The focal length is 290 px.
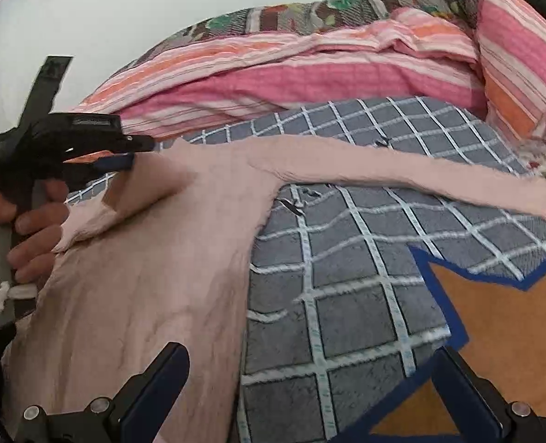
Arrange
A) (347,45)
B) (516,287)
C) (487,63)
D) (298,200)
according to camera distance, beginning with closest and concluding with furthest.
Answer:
(516,287) → (298,200) → (487,63) → (347,45)

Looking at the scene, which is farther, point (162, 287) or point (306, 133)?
point (306, 133)

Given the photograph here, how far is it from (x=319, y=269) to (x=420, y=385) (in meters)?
0.085

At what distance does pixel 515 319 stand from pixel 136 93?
631mm

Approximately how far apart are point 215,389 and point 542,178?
1.166 ft

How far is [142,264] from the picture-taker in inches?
7.89

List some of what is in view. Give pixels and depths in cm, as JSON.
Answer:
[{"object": "pink sweater", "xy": [157, 283], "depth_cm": 17.9}, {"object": "folded sleeve", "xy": [120, 209], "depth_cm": 28.7}]

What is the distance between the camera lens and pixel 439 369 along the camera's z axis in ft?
0.271

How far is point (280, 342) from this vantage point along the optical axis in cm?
13.2

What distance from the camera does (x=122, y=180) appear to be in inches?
10.95

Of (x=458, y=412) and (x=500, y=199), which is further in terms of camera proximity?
(x=500, y=199)

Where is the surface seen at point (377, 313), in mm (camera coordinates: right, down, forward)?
(52, 45, 129)

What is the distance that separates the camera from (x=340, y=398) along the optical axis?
0.352 ft

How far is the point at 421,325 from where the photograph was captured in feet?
0.381

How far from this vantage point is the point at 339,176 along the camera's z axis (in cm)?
26.1

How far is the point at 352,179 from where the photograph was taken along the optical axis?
254 mm

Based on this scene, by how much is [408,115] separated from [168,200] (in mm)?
327

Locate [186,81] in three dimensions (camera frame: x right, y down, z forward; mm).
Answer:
(-162, -259, 460)
